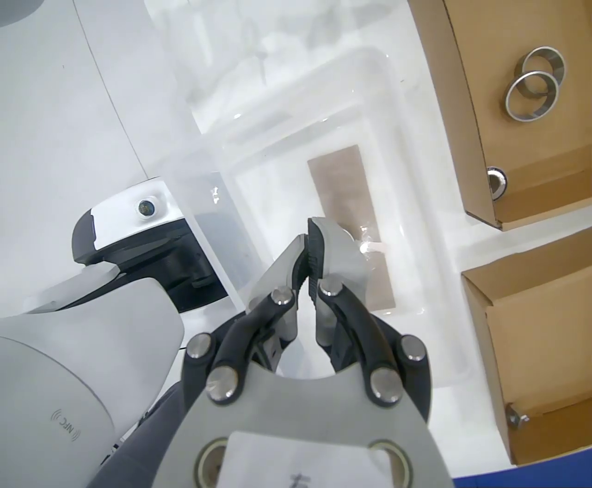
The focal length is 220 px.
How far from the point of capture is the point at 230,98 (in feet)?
0.805

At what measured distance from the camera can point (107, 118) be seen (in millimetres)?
993

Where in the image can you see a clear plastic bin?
(273, 198)

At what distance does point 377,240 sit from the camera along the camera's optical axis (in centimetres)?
27.7

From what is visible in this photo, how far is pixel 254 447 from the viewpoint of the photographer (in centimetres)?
4.5

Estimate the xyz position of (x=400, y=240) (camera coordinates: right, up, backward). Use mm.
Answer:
(117, -10, -274)

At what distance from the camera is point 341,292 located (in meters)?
0.086

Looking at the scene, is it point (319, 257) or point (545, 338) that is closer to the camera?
point (319, 257)

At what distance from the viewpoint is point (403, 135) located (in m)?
0.239

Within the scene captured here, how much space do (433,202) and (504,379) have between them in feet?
0.977

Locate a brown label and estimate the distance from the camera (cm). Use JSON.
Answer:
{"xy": [342, 194], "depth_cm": 26.6}

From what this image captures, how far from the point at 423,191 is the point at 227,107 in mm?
245

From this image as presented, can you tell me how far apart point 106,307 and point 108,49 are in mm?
1288

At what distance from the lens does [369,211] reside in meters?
0.268

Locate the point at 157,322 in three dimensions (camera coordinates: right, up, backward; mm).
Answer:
(-248, -151, -352)

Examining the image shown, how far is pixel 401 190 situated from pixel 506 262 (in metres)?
0.149

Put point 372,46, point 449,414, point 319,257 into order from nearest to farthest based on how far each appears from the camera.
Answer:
point 319,257, point 372,46, point 449,414

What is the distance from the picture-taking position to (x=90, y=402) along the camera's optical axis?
0.216 m

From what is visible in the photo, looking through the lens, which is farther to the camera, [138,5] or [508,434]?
[138,5]
